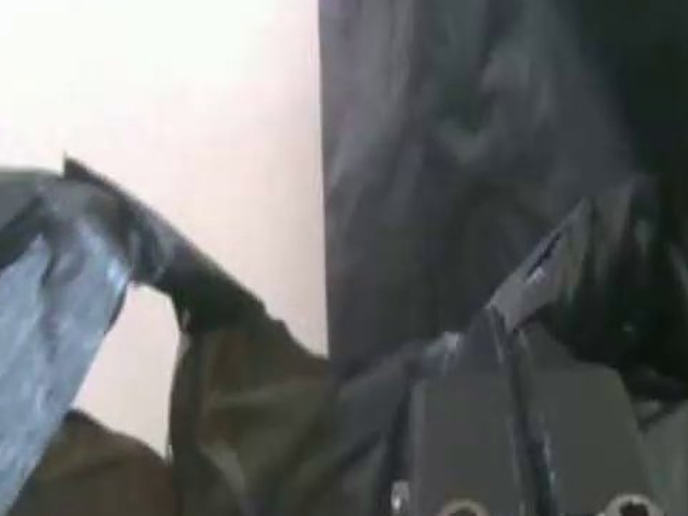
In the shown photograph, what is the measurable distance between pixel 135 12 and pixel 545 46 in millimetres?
399

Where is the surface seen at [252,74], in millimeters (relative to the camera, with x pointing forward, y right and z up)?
(589, -70, 110)

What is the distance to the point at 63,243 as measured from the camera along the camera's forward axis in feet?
0.660

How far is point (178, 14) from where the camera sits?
621 millimetres

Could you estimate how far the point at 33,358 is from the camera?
7.76 inches

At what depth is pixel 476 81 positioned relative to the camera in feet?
1.289

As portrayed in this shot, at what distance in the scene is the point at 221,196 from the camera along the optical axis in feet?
2.104

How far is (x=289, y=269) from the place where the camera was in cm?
61.1

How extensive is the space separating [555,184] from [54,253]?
0.888 feet

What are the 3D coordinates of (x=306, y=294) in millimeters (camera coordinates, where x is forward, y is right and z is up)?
(601, -29, -25)

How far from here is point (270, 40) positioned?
56.9 centimetres

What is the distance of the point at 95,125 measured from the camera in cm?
71.7

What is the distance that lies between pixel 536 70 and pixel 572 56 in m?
0.020

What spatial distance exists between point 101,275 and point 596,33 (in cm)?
27.7

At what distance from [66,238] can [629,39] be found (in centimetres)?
28.8

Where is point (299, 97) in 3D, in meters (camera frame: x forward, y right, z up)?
(0.564, -0.032, 0.093)

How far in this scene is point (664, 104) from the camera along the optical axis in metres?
0.354

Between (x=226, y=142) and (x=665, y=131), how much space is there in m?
0.379
